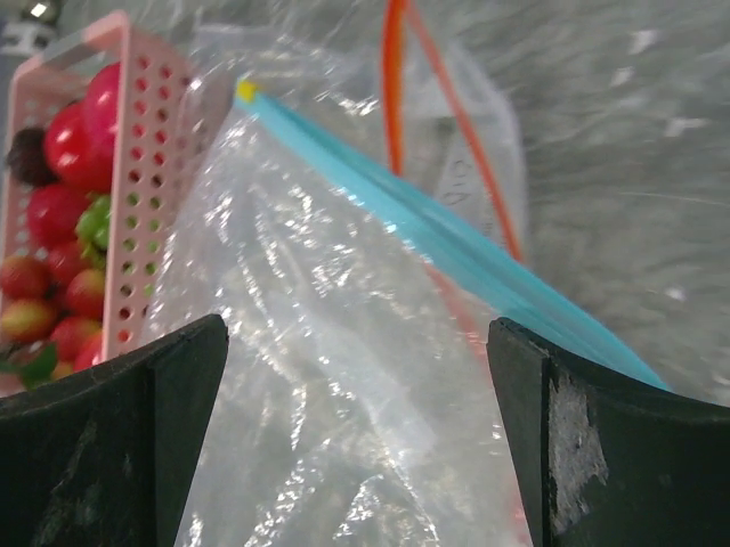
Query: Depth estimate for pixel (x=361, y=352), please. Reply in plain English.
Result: It's 10.4 inches away.
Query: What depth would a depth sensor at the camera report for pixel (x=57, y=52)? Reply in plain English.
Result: Pixel (x=57, y=52) sits about 13.2 inches away.
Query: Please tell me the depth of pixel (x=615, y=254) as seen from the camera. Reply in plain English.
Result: 7.5 inches or so.
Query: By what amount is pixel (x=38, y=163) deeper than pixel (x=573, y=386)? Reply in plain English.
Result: 11.0 inches more distance.
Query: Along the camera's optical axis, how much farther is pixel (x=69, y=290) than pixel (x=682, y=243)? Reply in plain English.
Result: 6.7 inches more distance.
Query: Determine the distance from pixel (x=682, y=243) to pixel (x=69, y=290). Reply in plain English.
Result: About 15.8 inches.
